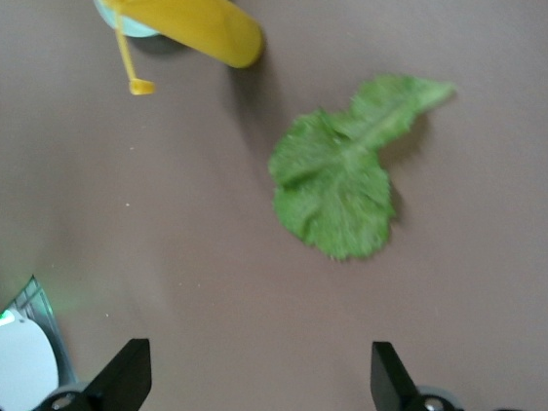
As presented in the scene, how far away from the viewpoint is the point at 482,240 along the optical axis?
0.260m

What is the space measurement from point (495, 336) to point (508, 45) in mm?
202

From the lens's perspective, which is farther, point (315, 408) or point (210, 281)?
point (210, 281)

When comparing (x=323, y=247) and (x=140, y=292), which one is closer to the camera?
(x=323, y=247)

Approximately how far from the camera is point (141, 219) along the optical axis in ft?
1.475

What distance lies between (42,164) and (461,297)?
22.51 inches

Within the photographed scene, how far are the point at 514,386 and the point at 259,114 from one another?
0.298 meters

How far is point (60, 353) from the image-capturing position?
21.89 inches

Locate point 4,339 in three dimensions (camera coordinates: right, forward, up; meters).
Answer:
(-0.379, 0.539, -0.189)

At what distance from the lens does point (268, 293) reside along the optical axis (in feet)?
1.176

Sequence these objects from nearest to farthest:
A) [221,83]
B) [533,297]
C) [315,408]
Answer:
1. [533,297]
2. [315,408]
3. [221,83]

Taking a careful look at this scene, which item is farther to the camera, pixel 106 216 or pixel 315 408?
pixel 106 216

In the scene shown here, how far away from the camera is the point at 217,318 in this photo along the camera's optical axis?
1.291 ft

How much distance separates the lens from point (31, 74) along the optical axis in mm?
564

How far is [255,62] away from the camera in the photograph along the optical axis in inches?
14.05

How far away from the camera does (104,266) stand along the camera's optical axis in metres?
0.492

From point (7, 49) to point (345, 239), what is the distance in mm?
613

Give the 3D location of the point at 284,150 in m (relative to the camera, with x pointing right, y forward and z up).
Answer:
(0.009, 0.313, 0.045)

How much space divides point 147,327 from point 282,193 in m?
0.250

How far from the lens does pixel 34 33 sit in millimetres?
556

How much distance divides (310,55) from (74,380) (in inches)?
21.17

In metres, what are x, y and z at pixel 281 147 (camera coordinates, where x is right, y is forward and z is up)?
(0.006, 0.314, 0.048)

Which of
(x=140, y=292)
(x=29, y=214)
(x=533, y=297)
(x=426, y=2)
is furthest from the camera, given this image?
(x=29, y=214)
